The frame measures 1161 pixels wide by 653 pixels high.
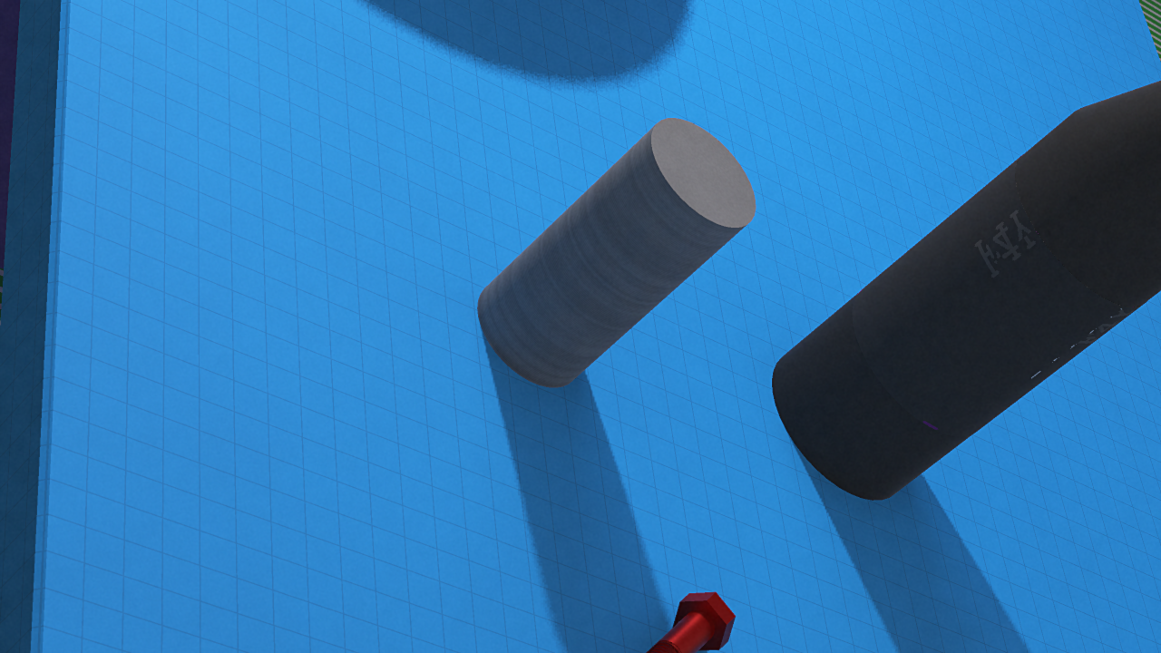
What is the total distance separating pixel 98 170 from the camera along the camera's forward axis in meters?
0.697

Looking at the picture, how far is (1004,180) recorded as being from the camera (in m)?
0.792

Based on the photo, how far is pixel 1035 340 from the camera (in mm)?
790

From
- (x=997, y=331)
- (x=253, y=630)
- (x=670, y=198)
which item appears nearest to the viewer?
(x=253, y=630)

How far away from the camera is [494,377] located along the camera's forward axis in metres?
0.756

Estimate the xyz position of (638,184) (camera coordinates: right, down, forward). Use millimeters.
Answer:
(16, -40, 723)

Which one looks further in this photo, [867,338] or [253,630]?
[867,338]

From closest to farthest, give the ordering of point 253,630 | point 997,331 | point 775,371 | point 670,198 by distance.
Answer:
point 253,630 < point 670,198 < point 997,331 < point 775,371

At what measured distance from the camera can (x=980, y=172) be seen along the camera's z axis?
1041 millimetres

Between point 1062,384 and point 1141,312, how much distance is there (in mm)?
99

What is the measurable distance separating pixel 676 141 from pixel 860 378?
12.8cm

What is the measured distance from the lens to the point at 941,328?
799mm

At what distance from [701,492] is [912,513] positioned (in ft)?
0.339

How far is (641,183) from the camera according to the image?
72.3cm

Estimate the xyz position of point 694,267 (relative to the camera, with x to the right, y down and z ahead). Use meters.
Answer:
(0.033, -0.017, 0.738)

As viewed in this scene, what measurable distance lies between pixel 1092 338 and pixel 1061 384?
0.611 feet

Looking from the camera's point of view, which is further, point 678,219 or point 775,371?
point 775,371

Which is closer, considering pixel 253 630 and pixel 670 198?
pixel 253 630

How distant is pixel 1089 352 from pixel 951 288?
0.233 m

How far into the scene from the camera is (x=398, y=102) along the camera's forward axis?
2.646ft

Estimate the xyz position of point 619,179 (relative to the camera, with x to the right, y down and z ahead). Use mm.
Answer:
(11, -42, 730)

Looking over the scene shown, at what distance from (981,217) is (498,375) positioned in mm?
161

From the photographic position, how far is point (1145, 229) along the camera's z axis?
29.92 inches
